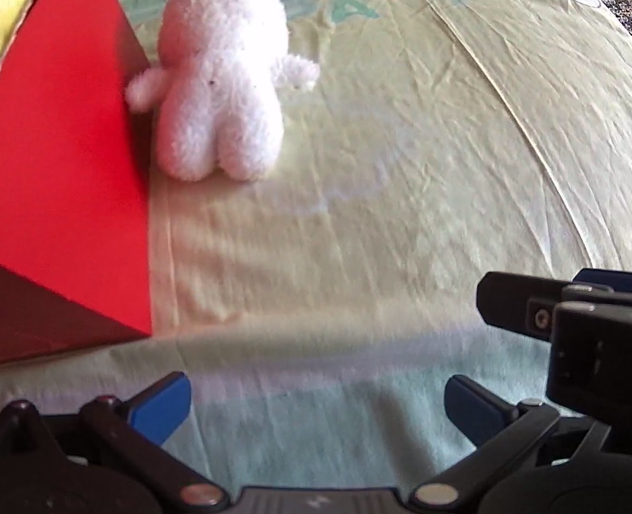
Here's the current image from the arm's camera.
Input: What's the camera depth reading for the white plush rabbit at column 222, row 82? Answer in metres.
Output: 0.183 m.
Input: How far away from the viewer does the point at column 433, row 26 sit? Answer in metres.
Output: 0.249 m.
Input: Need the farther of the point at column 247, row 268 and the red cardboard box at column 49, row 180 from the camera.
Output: The point at column 247, row 268.
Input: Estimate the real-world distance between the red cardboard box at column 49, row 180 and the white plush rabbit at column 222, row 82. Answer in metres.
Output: 0.098 m.
